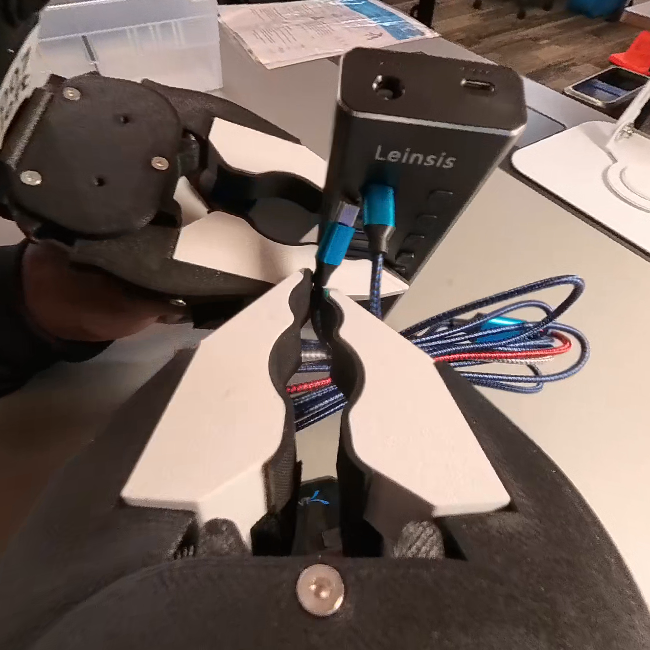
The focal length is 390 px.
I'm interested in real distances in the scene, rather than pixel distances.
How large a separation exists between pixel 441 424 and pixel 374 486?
2.0cm

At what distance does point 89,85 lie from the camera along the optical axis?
150 mm

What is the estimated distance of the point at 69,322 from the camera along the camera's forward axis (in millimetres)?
179

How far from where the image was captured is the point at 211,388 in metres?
0.087

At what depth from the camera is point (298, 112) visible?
45.3 cm

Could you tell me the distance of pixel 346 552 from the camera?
0.186 m

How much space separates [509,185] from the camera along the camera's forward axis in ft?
1.242

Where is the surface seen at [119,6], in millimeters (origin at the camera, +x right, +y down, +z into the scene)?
(-200, -311, 377)

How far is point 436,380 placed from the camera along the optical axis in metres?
0.092

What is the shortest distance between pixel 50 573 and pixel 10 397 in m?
0.234

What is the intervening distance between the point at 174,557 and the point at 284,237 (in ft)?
0.585

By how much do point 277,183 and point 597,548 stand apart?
16.3 centimetres

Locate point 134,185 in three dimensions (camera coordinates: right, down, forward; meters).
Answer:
(-0.070, -0.052, 0.144)

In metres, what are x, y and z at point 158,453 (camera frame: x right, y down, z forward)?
(-0.030, 0.023, 0.072)

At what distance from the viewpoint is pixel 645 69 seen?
2.611 meters

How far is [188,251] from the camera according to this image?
0.481 feet
